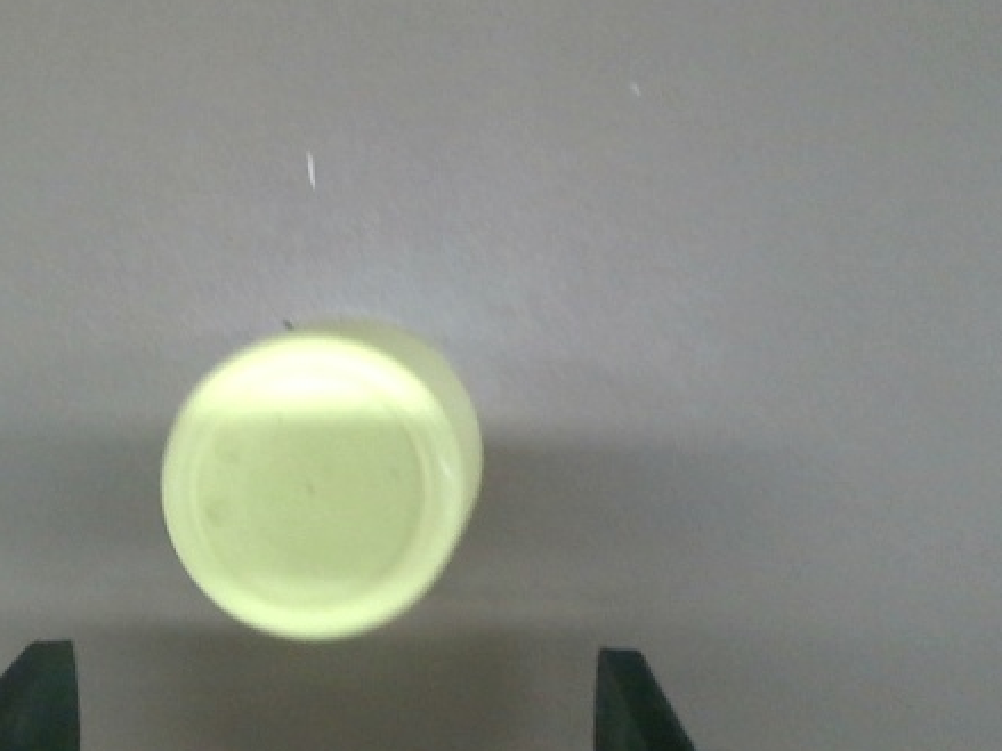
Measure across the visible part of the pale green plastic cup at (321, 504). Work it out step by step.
True size: about 5.7 cm
Endpoints: (321, 327), (321, 638)
Size in pixels = 638 - 327 = 311 px
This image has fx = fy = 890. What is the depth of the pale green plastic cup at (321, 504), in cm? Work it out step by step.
Depth = focal length * true size / size in pixels = 890 * 5.7 / 311 = 16.3 cm
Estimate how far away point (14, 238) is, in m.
0.249
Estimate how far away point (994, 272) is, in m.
0.246
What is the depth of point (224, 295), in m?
0.247
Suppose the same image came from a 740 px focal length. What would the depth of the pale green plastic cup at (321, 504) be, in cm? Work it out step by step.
Depth = focal length * true size / size in pixels = 740 * 5.7 / 311 = 13.6 cm
